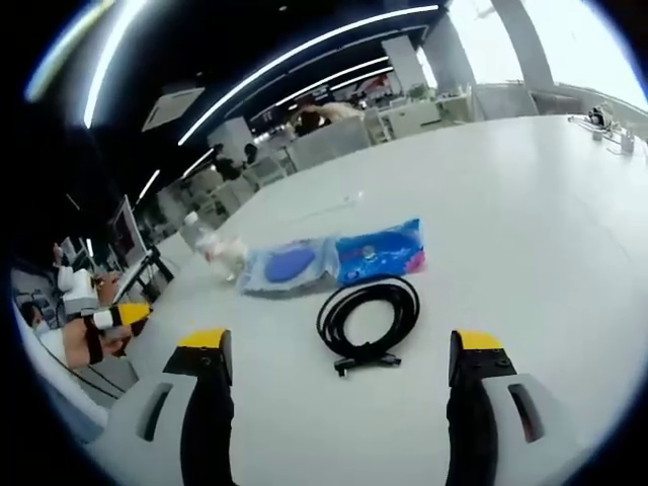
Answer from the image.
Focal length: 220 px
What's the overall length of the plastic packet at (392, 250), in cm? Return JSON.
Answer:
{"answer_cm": 11.9}
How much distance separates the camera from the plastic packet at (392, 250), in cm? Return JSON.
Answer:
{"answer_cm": 29.3}
